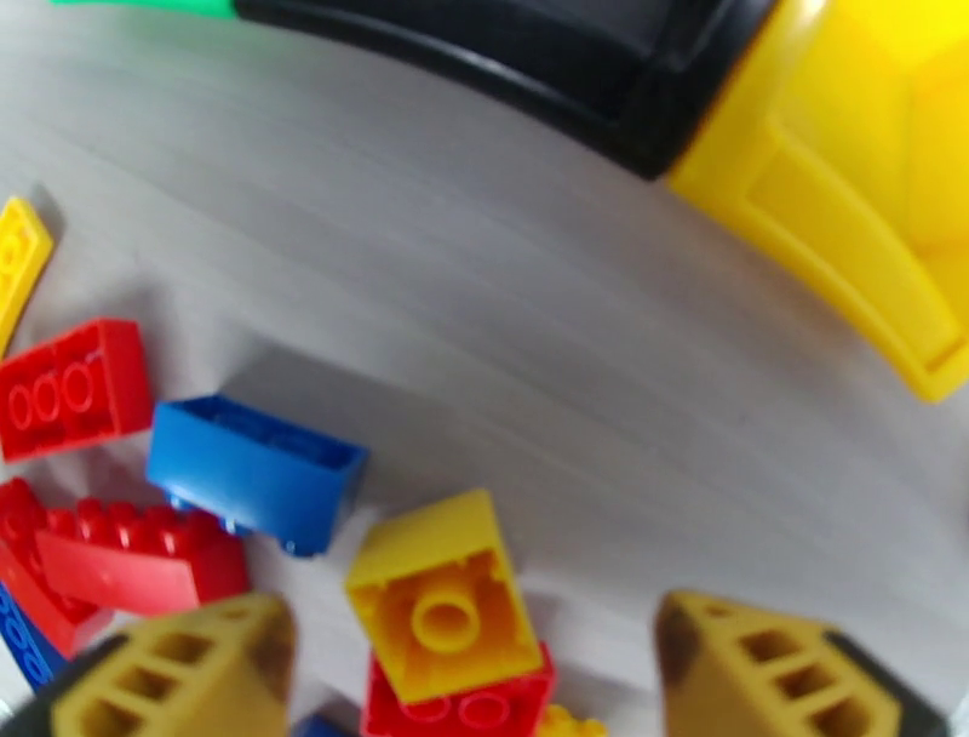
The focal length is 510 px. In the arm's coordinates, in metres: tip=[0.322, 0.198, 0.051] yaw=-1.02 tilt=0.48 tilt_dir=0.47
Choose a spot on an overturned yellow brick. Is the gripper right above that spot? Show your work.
Overturned yellow brick: pixel (442, 612)
Where the gripper would land: (490, 610)
Gap right in the image ≈ -0.010 m
Gap up in the image ≈ -0.001 m
Image right, in the arm's axes = (cos(yaw), sin(yaw)) = (cos(-1.02), sin(-1.02)) = (0.523, -0.852)
Image up, in the arm's axes = (-sin(yaw), cos(yaw)) = (0.852, 0.523)
Move = gap right × image right + gap up × image up = -0.010 × (0.523, -0.852) + (-0.001) × (0.852, 0.523) = (-0.006, 0.008) m
Goal = tip + move = (0.322, 0.198) + (-0.006, 0.008) = (0.316, 0.206) m
Distance to move = √((-0.006)² + 0.008²) = 0.010 m
Lined up (within 0.02 m)? 0.010 < 0.02, so yes
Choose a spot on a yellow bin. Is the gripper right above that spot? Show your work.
Yellow bin: pixel (848, 244)
Where the gripper would land: (490, 610)
Gap right in the image ≈ 0.086 m
Gap up in the image ≈ 0.079 m
Image right, in the arm's axes = (cos(yaw), sin(yaw)) = (cos(-1.02), sin(-1.02)) = (0.523, -0.852)
Image up, in the arm's axes = (-sin(yaw), cos(yaw)) = (0.852, 0.523)
Move = gap right × image right + gap up × image up = 0.086 × (0.523, -0.852) + 0.079 × (0.852, 0.523) = (0.112, -0.032) m
Goal = tip + move = (0.322, 0.198) + (0.112, -0.032) = (0.434, 0.166) m
Distance to move = √(0.112² + (-0.032)²) = 0.116 m
Lined up (within 0.02 m)? 0.116 ≥ 0.02, so no
